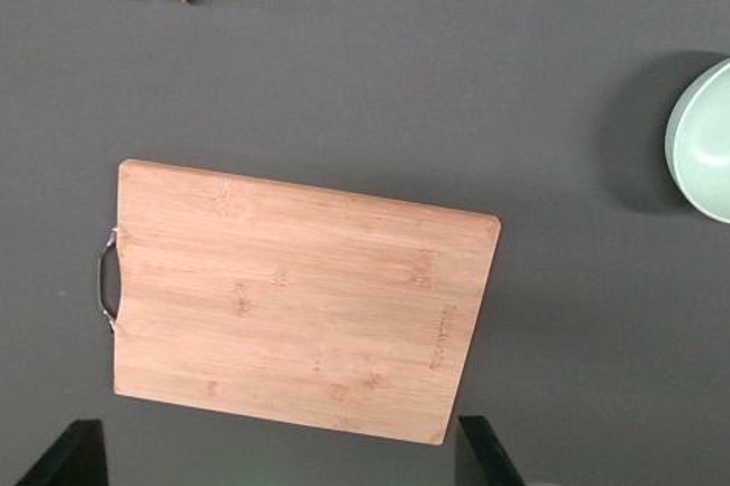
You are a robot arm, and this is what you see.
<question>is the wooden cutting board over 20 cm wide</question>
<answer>Yes</answer>
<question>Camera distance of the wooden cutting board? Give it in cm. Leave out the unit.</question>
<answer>54.5</answer>
